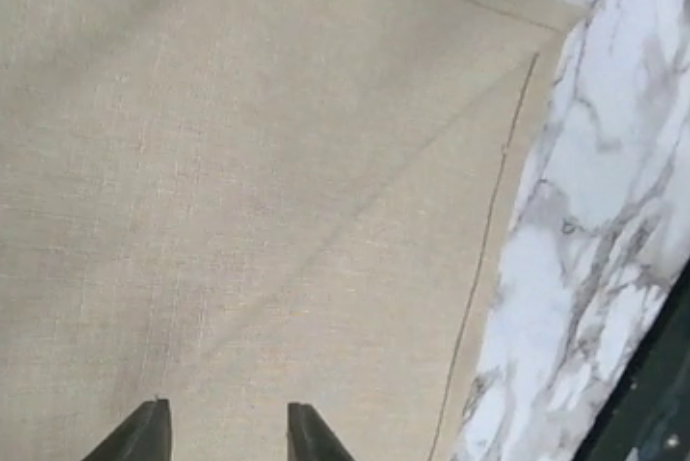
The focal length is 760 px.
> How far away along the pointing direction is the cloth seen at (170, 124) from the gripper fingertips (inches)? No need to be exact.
3in
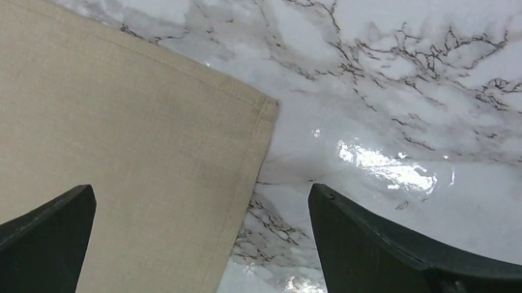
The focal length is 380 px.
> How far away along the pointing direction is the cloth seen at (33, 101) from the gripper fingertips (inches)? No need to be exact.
5in
